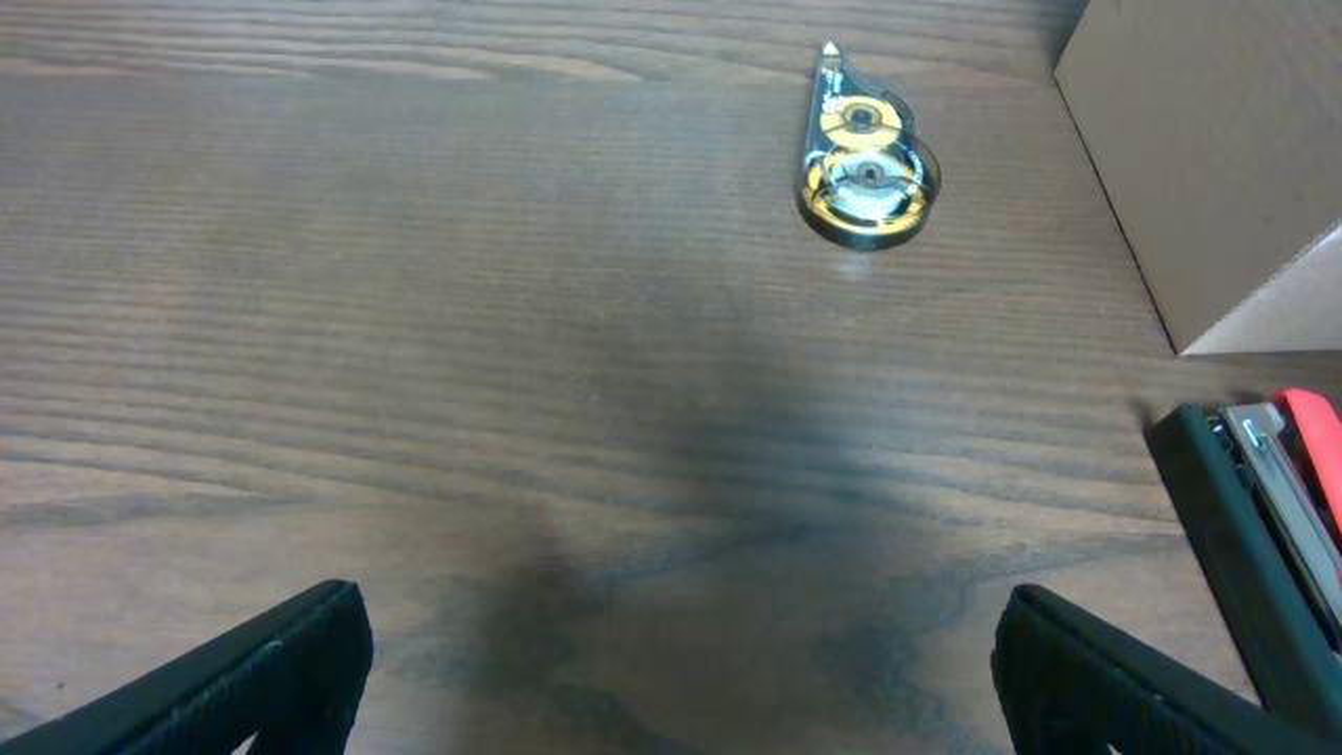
Q: How far from the camera would you say the tape roller at pixel (869, 179) is?
A: 22.9 centimetres.
Q: Can I get the width of the tape roller at pixel (869, 179)?
A: 4.5 centimetres.
